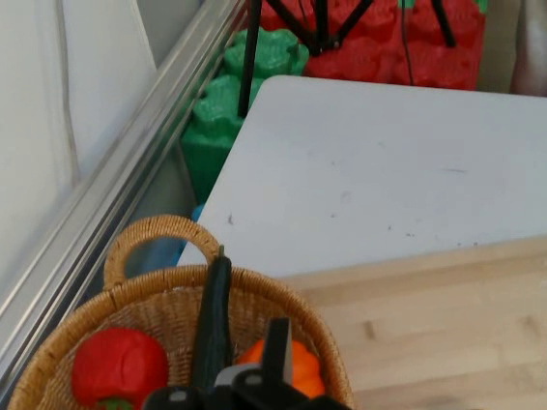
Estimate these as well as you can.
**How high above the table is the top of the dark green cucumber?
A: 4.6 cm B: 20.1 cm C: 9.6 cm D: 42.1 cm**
C

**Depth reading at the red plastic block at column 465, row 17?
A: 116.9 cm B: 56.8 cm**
A

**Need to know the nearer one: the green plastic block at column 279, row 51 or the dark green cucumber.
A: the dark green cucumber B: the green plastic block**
A

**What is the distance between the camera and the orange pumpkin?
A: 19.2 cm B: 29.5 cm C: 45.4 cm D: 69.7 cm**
C

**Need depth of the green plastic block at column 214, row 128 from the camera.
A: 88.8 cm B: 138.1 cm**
A

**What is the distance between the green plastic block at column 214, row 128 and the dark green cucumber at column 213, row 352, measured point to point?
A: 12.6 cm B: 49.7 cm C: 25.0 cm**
B

